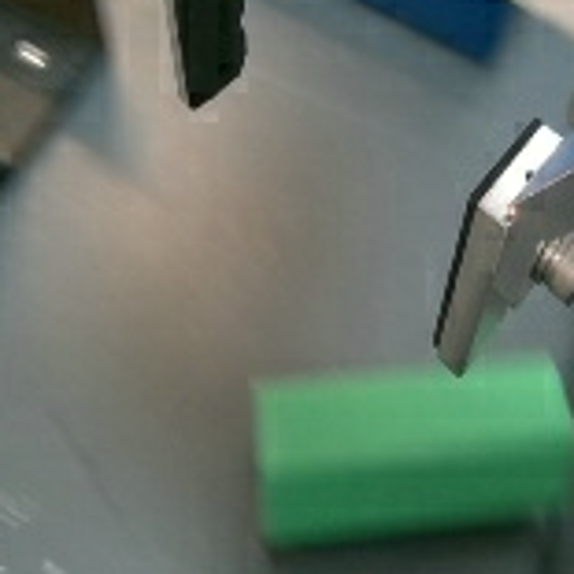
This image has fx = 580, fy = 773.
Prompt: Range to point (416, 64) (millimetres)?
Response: I'd estimate 310 mm.

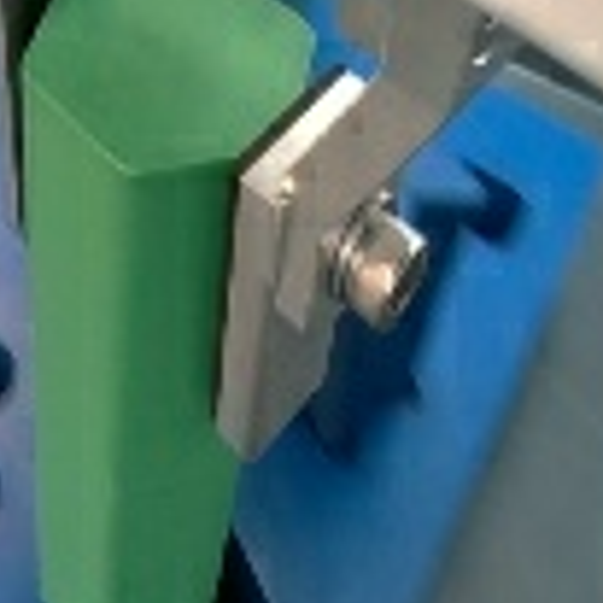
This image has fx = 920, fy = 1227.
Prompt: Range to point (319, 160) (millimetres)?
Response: I'd estimate 114 mm.

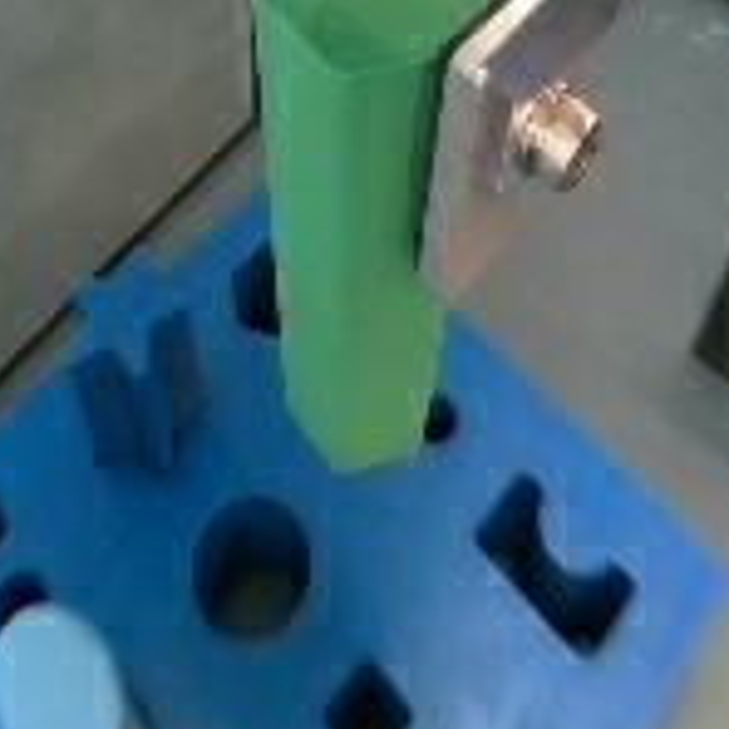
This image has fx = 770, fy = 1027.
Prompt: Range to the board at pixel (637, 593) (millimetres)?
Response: I'd estimate 275 mm.

